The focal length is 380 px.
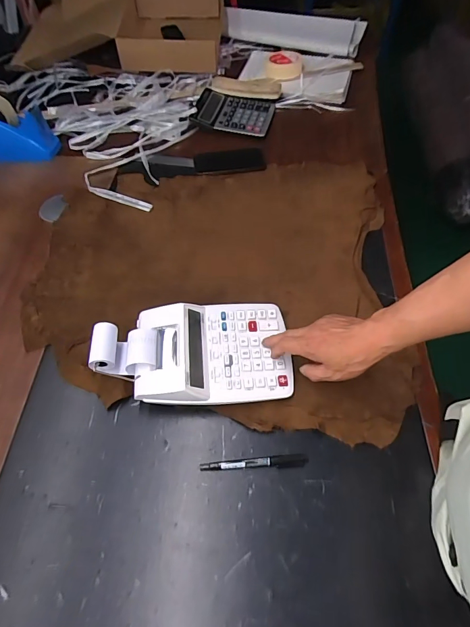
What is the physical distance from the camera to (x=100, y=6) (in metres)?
1.29

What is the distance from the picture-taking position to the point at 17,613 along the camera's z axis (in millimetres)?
429

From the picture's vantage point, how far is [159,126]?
95.0 cm

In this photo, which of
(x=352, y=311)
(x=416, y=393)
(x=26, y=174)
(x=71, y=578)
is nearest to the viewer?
(x=71, y=578)

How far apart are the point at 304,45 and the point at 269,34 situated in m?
0.13

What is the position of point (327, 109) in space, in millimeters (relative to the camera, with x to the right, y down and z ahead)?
(245, -540, 1012)

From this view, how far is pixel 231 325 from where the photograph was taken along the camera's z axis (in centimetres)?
59.1

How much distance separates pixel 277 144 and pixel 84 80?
2.058 feet

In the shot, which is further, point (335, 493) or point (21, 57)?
point (21, 57)

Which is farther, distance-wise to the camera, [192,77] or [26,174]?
[192,77]

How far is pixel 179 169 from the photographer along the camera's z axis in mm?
877

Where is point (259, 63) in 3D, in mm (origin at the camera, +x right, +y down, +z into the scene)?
(71, -714, 1091)

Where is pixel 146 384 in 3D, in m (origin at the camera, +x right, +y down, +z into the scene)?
(-0.121, 0.097, 0.524)

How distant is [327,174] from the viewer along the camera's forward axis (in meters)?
0.85

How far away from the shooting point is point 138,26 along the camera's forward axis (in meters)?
1.34

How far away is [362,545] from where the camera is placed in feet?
1.49

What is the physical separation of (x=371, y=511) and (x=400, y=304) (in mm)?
260

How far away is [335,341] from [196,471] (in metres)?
0.25

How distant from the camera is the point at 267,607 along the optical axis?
42.1 cm

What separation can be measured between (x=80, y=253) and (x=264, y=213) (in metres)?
0.37

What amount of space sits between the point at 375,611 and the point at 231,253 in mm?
556

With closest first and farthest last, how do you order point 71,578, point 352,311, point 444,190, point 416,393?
point 71,578 → point 416,393 → point 352,311 → point 444,190

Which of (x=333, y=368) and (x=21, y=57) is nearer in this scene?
(x=333, y=368)
